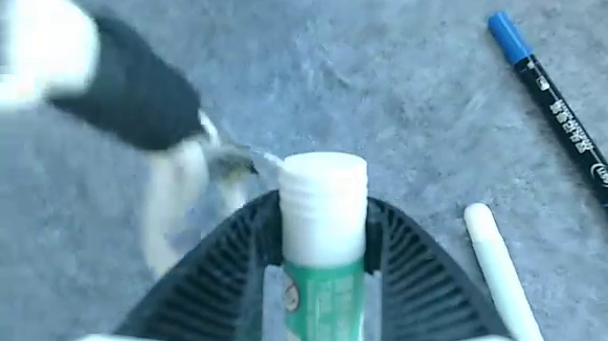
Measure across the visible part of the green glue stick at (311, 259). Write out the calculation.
True span ~ 1.9 cm
Endpoints: (284, 259), (362, 259)
Span in the image = 362 - 284 = 78 px
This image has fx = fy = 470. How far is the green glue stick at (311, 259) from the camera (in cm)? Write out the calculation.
Depth = focal length * true span / span in the image = 470 * 1.9 / 78 = 11.4 cm
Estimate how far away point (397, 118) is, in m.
0.21
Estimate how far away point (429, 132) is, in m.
0.21
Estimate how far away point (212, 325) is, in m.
0.08
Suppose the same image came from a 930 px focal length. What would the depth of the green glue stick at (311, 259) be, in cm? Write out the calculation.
Depth = focal length * true span / span in the image = 930 * 1.9 / 78 = 22.7 cm
